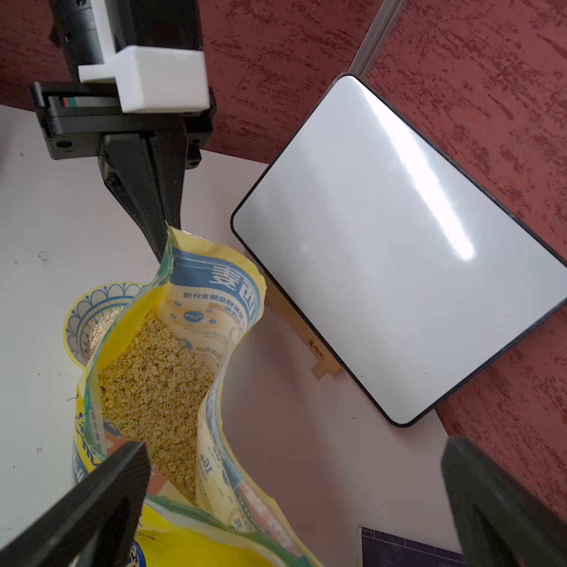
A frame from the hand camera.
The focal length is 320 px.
how long is the thing, the whiteboard
Give it in inches. Answer: 16.3in.
Tell me how far into the scene the blue-rimmed bowl sits, measured from the camera. Give it in inches. Answer: 15.9in.
Of the bag and the whiteboard, which is a longer way from the camera? Answer: The whiteboard.
